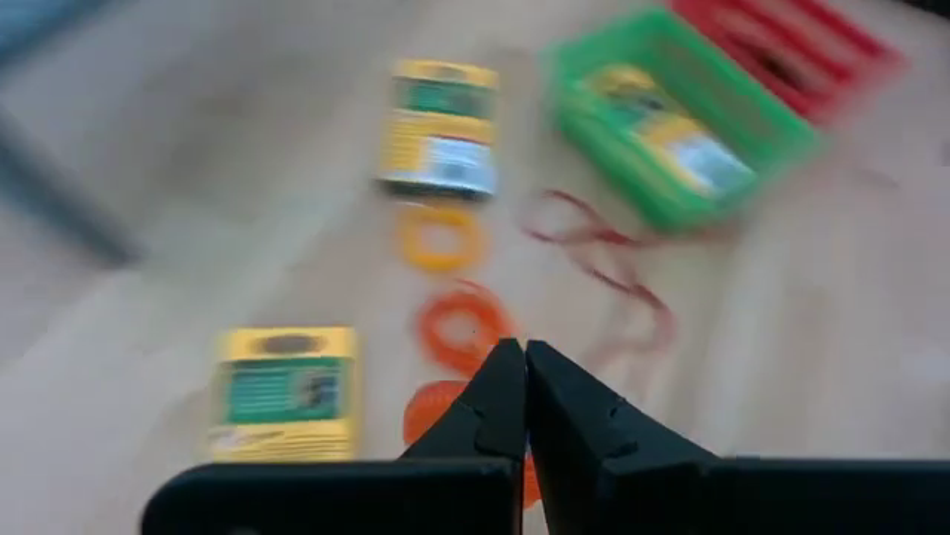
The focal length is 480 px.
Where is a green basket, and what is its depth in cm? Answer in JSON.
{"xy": [650, 42], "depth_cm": 36.0}
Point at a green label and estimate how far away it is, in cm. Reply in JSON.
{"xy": [282, 388], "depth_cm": 24.7}
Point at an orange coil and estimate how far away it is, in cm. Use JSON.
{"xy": [437, 394], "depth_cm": 26.7}
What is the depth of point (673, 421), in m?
0.275
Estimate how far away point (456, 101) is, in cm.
35.4
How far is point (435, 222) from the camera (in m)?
0.315
